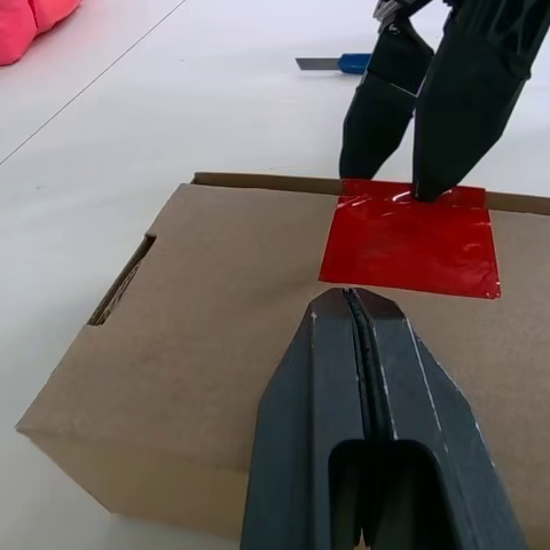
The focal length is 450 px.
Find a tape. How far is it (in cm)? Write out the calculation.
Pixel: (413, 243)
Edges: (330, 230), (493, 244)
Size in the image = √((493 - 330)² + (244 - 230)²) = 164 px
Real size ≈ 4.6 cm
Depth = focal length · real size / size in the image = 450 · 4.6 / 164 = 12.6 cm
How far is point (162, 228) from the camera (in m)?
0.137
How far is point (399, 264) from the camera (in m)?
0.122
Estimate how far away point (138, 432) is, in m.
0.089
